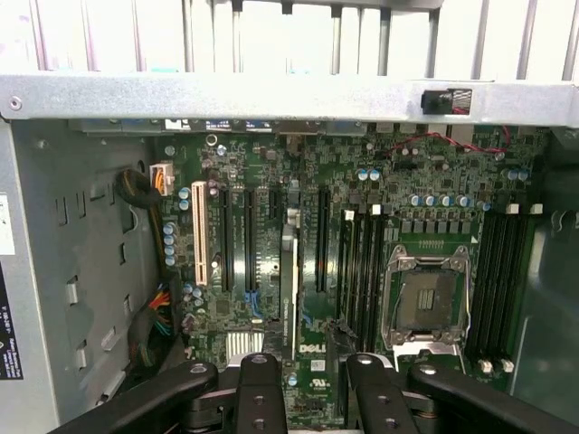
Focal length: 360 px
Operator: Does the point at (525, 73) or the point at (416, 88) sit farther from the camera? Tell me briefly.
Robot: The point at (525, 73) sits farther back.
Operator: Tell me the distance from the viewpoint to the point at (71, 259). Tell me briefly.
Robot: It's roughly 7.2 inches from the lens.
Operator: Which sits closer to the camera, the point at (526, 234) or the point at (161, 417), in this frame? Tell me briefly.
Robot: That's the point at (161, 417).
Operator: Compute the depth of the point at (232, 292) in camera coordinates. Tell me briefly.
Robot: It's about 12.4 inches away.
Operator: Please determine how far apart the point at (526, 234) and the point at (382, 14) are. Tell me briefly.
Robot: Best guess: 8.8 inches.
